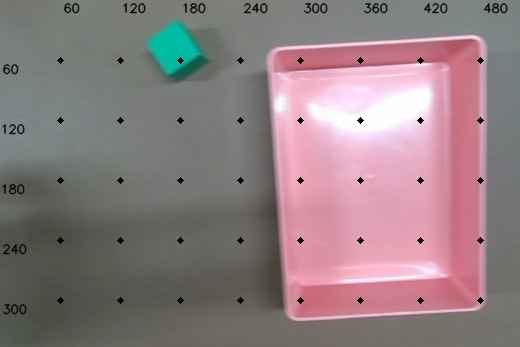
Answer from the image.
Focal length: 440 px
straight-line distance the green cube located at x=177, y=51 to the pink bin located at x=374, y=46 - 23.7 centimetres
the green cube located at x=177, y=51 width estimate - 5.5 centimetres
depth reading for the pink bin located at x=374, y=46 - 49.1 centimetres
